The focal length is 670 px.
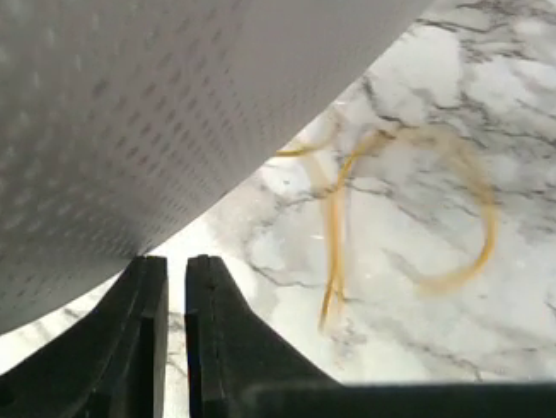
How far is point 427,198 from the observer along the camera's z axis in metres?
0.278

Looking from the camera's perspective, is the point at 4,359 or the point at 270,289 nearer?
the point at 270,289

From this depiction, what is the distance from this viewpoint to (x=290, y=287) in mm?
307

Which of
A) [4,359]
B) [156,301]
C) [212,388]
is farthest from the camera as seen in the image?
[4,359]

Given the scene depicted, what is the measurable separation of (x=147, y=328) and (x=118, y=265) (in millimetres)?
32

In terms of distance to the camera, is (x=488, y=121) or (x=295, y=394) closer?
(x=295, y=394)

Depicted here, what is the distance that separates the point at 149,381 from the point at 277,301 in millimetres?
202

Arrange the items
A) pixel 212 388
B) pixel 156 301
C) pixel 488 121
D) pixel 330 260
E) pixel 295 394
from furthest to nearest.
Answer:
pixel 330 260 > pixel 488 121 > pixel 156 301 > pixel 212 388 > pixel 295 394

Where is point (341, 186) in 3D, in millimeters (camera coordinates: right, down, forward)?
(27, -10, 292)

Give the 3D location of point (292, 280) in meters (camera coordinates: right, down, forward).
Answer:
(0.006, 0.032, 0.306)

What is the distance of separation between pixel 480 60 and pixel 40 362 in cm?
22.4

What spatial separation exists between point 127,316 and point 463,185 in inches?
7.73

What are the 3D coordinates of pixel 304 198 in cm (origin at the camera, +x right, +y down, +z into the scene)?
(1.1, -0.5, 30.0)

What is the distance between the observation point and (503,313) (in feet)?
0.885

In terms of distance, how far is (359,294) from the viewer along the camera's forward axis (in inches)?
11.54

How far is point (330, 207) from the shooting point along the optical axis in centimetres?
29.5

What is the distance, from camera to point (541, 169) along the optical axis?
0.260 metres

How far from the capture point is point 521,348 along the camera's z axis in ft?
0.881

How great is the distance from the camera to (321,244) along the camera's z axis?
29.8 cm

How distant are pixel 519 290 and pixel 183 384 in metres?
0.166

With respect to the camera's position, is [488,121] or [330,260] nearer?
[488,121]

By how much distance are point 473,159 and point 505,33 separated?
49 millimetres

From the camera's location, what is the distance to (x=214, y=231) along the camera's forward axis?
1.051 ft
